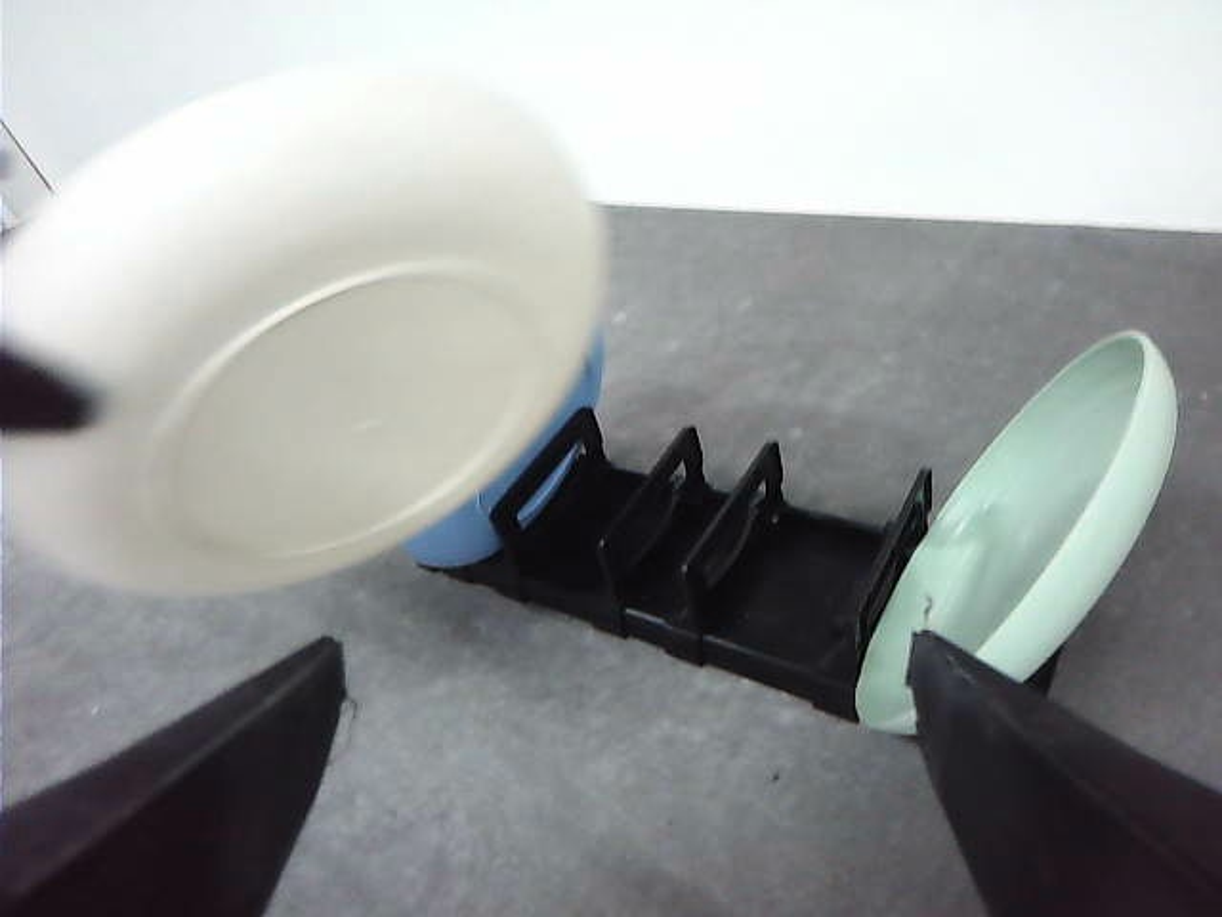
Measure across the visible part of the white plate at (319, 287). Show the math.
Real size ≈ 17.4 cm
Edges: (303, 71), (303, 577)
Apparent size = 577 − 71 = 506 px
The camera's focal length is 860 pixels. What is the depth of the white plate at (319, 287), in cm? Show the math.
Depth = focal length × real size ÷ apparent size = 860 × 17.4 ÷ 506 = 29.6 cm
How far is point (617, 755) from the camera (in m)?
0.45
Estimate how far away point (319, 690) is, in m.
0.11
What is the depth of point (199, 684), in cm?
57.9
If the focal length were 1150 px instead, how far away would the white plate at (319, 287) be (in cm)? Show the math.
Depth = focal length × real size ÷ apparent size = 1150 × 17.4 ÷ 506 = 39.5 cm
